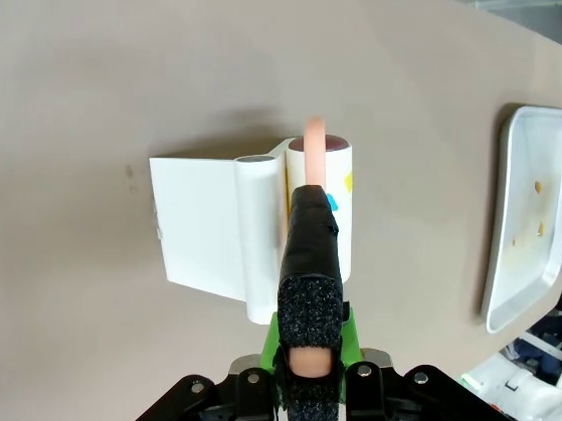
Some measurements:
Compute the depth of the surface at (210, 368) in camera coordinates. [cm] 33.0 cm
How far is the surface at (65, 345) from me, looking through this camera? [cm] 26.2 cm
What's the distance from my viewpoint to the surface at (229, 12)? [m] 0.255 m
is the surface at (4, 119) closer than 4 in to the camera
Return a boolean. false
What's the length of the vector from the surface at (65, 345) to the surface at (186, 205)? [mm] 169 mm
